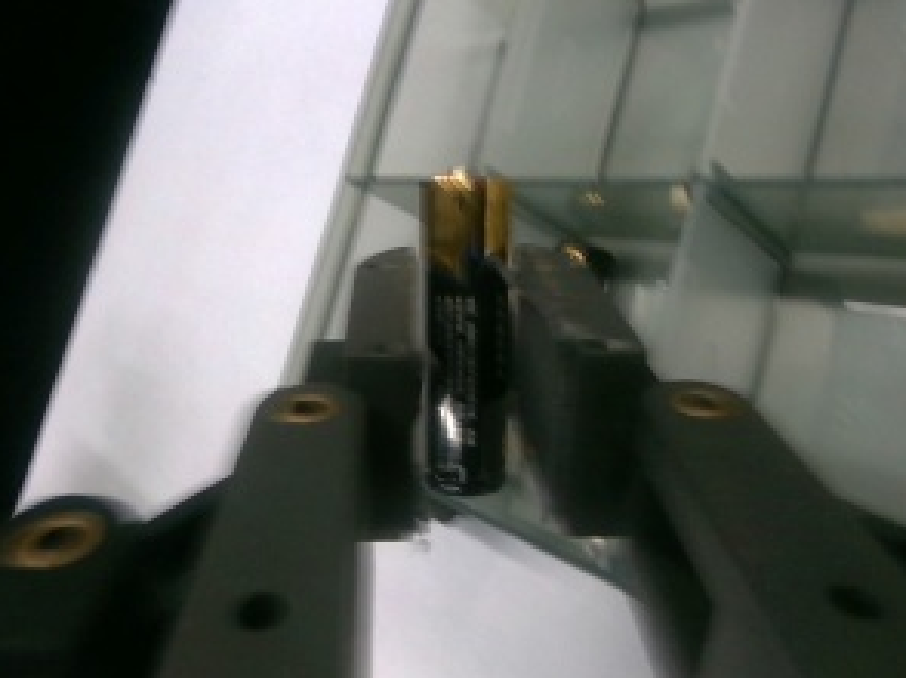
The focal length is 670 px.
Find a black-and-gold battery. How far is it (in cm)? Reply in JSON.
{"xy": [463, 368], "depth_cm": 9.5}
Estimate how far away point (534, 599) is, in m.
0.154
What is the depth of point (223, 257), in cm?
30.6
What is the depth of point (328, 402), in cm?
7.3
